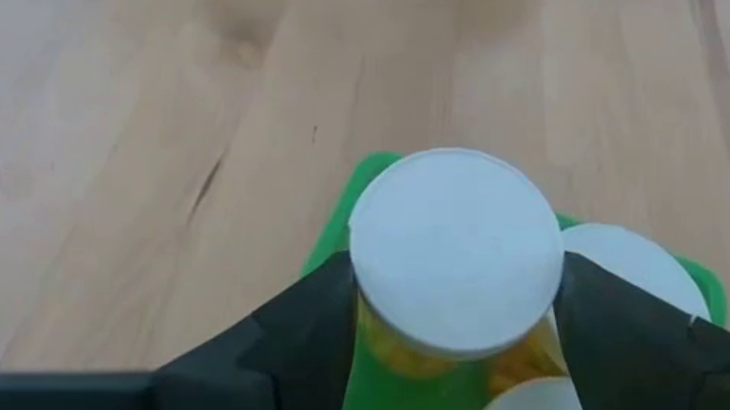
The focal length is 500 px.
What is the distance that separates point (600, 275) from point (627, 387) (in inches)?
0.91

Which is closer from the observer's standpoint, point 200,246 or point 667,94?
point 200,246

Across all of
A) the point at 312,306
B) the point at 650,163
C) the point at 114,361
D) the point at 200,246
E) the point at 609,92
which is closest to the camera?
the point at 312,306

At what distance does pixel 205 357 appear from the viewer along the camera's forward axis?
66mm

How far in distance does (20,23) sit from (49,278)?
145 millimetres

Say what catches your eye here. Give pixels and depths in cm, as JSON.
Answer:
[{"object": "pill bottle", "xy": [454, 260], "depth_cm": 10.1}]

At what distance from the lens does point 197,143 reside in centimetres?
22.3

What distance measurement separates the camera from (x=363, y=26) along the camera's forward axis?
0.876ft

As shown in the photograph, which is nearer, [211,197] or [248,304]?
[248,304]

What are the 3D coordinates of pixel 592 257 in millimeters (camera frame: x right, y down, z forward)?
(60, 14, 126)

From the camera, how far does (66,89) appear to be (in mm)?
236

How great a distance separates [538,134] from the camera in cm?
23.4

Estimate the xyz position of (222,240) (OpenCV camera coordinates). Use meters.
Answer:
(-0.055, 0.014, 0.200)

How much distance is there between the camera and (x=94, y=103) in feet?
0.764

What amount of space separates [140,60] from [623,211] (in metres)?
0.236

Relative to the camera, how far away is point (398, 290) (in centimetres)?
9.9

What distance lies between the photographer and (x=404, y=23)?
0.270 metres

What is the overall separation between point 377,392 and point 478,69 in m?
0.168
